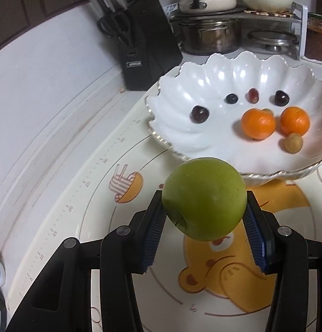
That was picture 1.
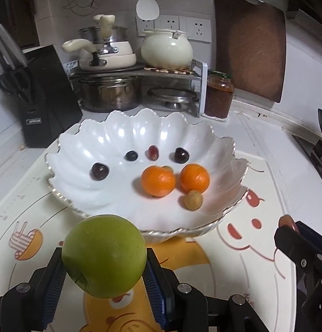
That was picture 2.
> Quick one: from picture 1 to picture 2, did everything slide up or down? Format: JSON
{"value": "down"}
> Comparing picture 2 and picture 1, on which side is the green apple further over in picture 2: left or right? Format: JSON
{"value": "left"}
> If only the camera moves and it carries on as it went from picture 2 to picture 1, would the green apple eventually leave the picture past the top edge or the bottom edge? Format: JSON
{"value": "the top edge"}
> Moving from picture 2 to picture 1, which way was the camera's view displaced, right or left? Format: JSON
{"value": "left"}
